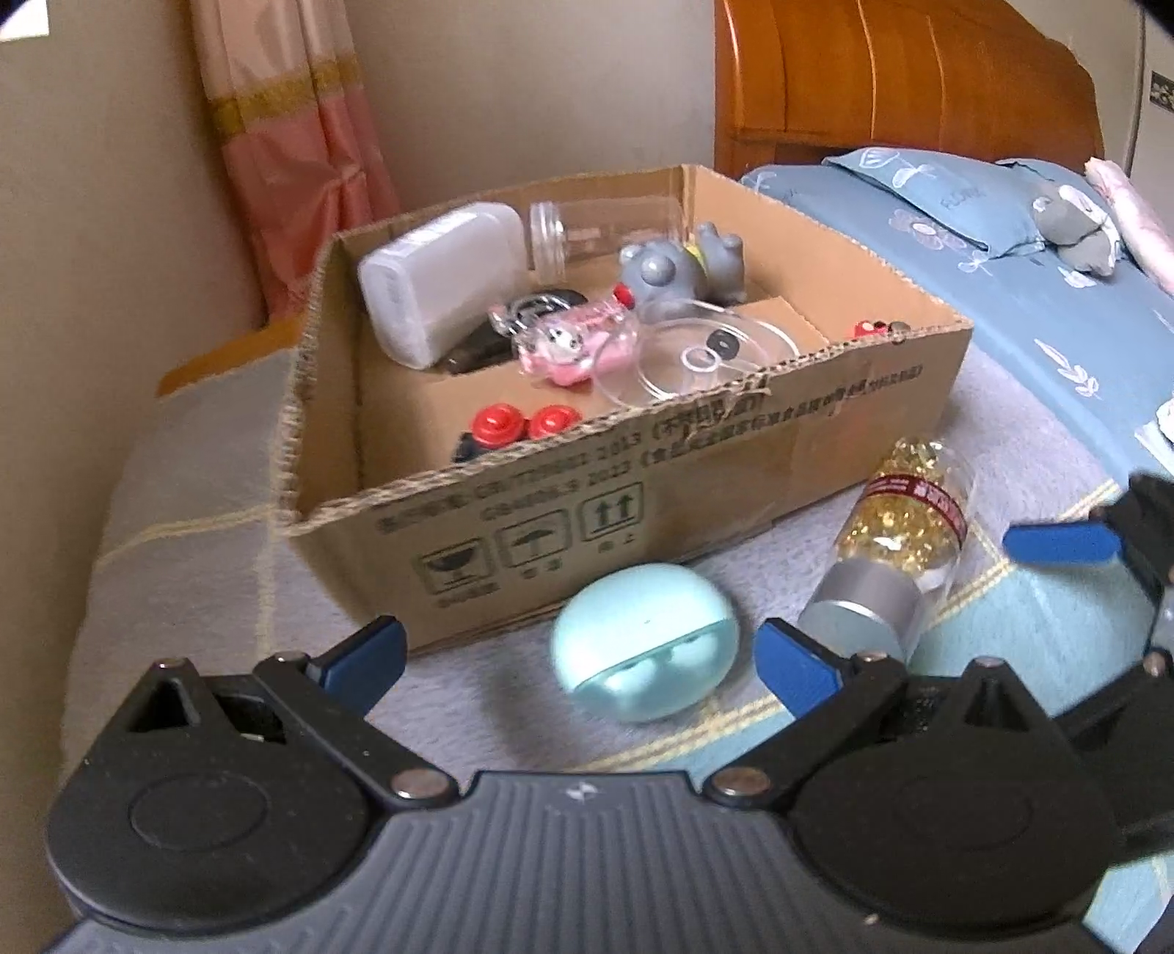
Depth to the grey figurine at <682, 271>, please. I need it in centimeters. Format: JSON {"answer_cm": 25.8}
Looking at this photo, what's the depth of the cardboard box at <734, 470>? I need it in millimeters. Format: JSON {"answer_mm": 169}
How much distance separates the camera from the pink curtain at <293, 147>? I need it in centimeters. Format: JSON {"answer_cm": 56.8}
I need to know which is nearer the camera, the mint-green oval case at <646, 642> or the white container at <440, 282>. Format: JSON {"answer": "mint-green oval case"}
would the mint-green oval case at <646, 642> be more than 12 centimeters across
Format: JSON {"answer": false}
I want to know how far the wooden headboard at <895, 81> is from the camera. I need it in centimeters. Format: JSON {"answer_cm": 81.9}
